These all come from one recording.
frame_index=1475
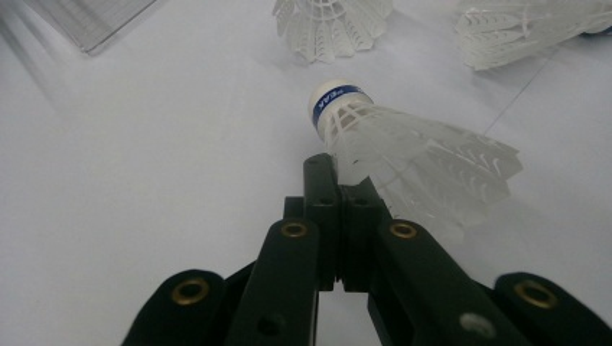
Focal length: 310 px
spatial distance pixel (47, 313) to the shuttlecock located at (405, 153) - 8 in
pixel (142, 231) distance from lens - 7 in
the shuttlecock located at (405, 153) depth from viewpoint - 5 in
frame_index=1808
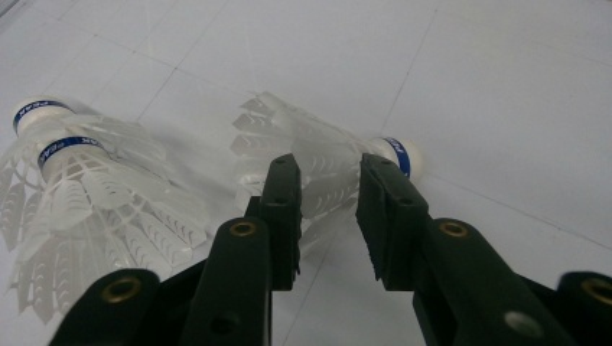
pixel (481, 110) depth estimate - 6 in
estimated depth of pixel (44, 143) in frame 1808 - 5 in
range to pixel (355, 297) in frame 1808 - 5 in
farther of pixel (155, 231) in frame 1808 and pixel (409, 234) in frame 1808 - Pixel (155, 231) in frame 1808
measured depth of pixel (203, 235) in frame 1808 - 6 in
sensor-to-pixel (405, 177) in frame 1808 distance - 4 in
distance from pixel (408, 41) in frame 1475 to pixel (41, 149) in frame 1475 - 10 in
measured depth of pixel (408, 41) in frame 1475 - 7 in
